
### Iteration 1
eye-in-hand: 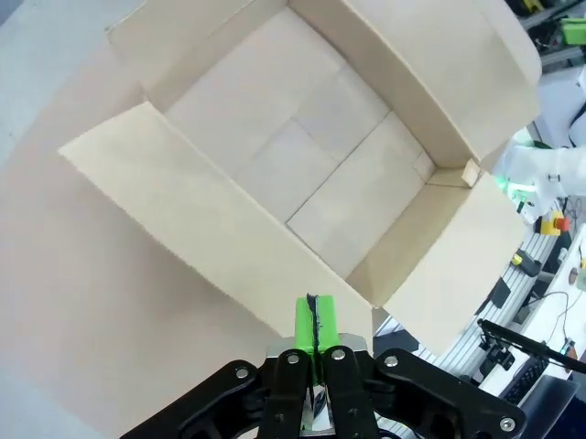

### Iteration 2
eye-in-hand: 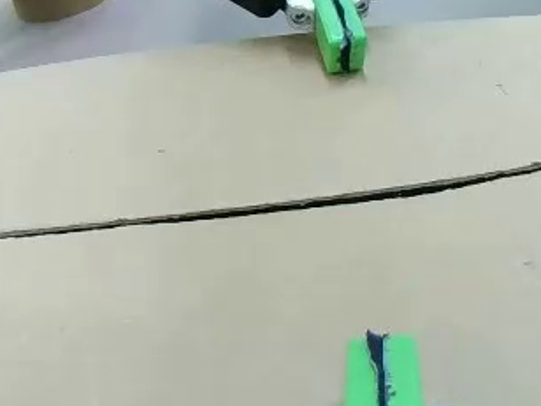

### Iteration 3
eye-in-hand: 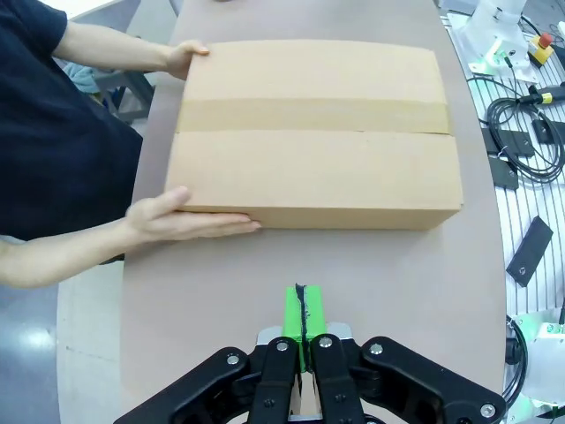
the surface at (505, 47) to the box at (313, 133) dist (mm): 662
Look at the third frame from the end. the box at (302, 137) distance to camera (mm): 442
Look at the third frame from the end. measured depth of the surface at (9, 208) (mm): 343
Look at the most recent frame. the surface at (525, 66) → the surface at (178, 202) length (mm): 927
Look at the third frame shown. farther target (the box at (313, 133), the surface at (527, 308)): surface at (527, 308)
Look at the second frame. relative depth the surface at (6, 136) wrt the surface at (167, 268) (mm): 65
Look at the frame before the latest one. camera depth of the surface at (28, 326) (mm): 179
